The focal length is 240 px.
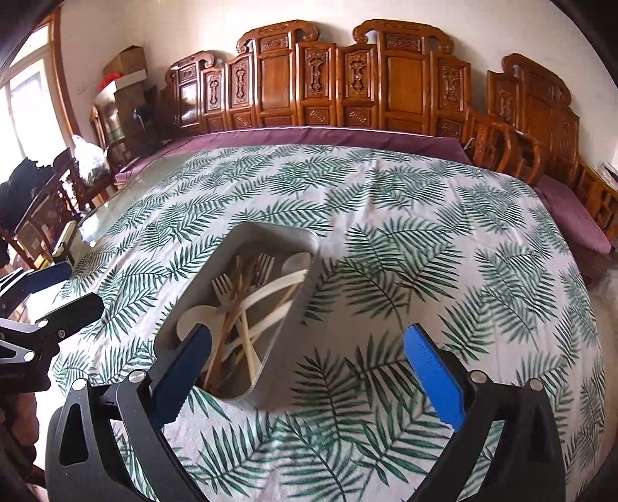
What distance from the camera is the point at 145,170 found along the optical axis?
0.731 m

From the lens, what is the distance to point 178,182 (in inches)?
22.52

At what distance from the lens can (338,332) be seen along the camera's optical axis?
0.815ft

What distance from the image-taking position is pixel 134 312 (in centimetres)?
28.5

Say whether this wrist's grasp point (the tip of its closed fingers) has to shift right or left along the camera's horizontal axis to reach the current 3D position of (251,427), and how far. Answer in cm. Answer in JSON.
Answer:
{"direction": "left", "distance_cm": 5.5}

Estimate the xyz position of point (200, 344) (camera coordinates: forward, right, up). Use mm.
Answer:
(102, -52, -41)

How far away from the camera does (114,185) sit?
47.98 inches

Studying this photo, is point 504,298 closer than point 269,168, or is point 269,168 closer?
point 504,298

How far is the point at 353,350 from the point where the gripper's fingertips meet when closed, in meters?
0.127

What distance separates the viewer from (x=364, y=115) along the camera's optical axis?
3.388 ft

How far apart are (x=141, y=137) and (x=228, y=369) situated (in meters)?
1.826

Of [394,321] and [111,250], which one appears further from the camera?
[111,250]

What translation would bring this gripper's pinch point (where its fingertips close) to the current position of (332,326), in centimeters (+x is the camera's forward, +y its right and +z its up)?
(12.4, 2.6, -3.6)

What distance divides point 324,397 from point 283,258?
183mm

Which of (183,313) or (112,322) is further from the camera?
(112,322)

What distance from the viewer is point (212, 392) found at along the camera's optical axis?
20.3 centimetres

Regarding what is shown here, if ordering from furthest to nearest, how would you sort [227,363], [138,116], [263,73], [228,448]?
[138,116] → [263,73] → [227,363] → [228,448]

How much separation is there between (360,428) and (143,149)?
1932 millimetres

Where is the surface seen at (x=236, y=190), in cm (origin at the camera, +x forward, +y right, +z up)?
(48.2, -15.2, 15.0)

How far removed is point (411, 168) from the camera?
0.487 metres

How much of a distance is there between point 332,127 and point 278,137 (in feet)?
0.924

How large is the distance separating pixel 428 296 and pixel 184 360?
0.269 m

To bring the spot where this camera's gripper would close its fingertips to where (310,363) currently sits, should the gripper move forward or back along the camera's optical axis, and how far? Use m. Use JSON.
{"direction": "forward", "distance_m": 0.098}

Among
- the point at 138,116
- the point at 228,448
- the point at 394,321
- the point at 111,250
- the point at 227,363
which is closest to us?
the point at 228,448

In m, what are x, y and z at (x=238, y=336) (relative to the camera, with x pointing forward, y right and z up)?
(0.240, -0.074, -0.082)

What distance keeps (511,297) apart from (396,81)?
45.02 inches

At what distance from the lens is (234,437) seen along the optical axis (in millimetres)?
175
